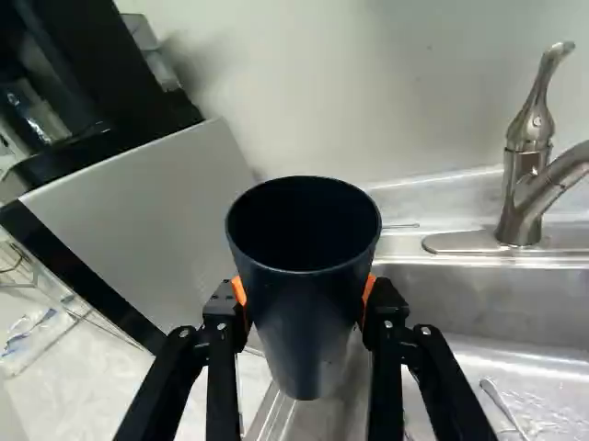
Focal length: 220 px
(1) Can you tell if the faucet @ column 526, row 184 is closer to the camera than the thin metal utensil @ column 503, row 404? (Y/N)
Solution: Y
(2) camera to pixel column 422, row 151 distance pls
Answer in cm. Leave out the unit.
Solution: 41.6
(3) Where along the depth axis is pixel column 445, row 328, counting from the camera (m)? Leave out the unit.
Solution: 0.422
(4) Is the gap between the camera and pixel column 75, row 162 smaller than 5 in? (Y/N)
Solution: N
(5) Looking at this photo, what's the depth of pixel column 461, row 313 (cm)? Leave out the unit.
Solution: 39.5
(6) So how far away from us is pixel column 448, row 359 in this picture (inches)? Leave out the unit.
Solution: 4.0
